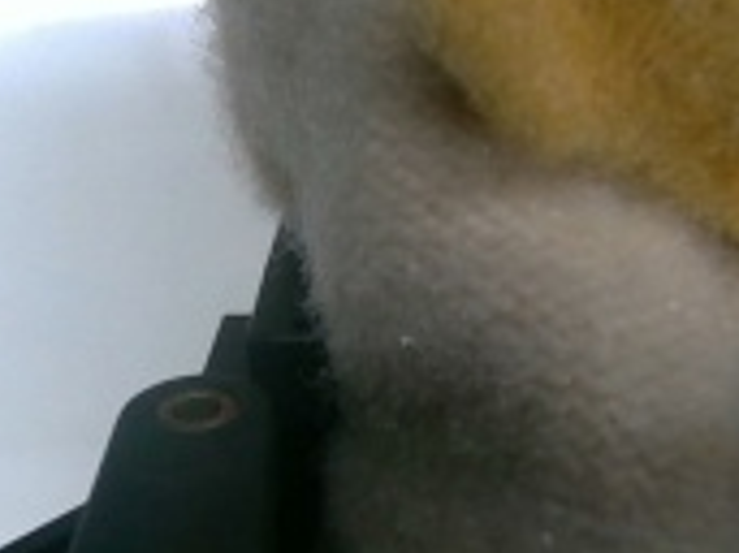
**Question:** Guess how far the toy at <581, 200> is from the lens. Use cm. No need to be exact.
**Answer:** Roughly 7 centimeters

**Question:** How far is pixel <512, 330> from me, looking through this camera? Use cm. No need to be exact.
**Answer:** Roughly 7 centimeters

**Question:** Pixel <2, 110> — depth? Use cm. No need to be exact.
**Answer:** Roughly 23 centimeters

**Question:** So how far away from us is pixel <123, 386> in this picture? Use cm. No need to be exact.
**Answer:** Roughly 23 centimeters

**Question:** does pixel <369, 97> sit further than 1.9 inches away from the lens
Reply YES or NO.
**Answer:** YES

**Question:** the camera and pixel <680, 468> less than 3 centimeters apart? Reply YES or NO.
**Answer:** NO

